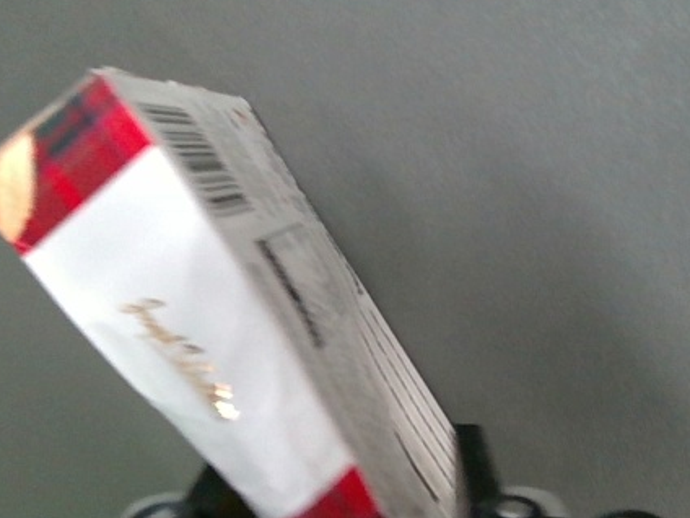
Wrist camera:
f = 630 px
What is the distance between the point at x=65, y=31 and the red cookie box at x=222, y=333, measured point to point? Give it in millimetres. Leave out the unit. 146
When you look at this photo, can you tell me which of the two, the point at x=20, y=307 or the red cookie box at x=222, y=333, is positioned farther away from the camera that took it? point at x=20, y=307
From where this photo was taken, how far away is the point at x=332, y=175? Give it in millimetres. Leave out the unit. 191
Which is farther away in this picture, the point at x=445, y=263 or the point at x=18, y=168? point at x=445, y=263
If I'm looking through this camera, how far away is the point at x=187, y=210? Give it in millimetres. Leave out the unit. 110
